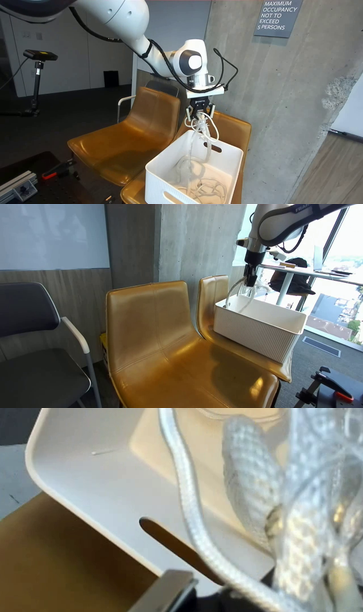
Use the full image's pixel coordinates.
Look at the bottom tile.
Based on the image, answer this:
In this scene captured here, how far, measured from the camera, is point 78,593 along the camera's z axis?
347 millimetres

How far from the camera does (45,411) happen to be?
0.321m

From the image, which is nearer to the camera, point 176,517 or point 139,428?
point 176,517

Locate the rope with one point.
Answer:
(306, 519)

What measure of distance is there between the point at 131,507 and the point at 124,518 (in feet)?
0.081

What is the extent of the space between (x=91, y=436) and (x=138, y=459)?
0.251 feet

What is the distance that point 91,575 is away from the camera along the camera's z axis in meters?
0.367

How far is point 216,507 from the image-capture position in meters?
0.437

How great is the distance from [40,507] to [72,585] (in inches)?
3.73

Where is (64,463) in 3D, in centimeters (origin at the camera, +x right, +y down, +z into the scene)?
(-10.2, -4.1, 36.6)

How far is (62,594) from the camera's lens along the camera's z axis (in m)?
0.339

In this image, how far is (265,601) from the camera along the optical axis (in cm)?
12.2

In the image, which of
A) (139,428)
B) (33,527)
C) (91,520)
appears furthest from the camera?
(139,428)

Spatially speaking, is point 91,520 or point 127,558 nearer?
point 91,520

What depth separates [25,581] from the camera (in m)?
0.333

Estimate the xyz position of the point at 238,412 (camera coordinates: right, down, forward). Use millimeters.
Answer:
(59, -100, 410)

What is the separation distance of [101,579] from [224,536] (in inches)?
5.20

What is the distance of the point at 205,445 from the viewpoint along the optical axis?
432mm
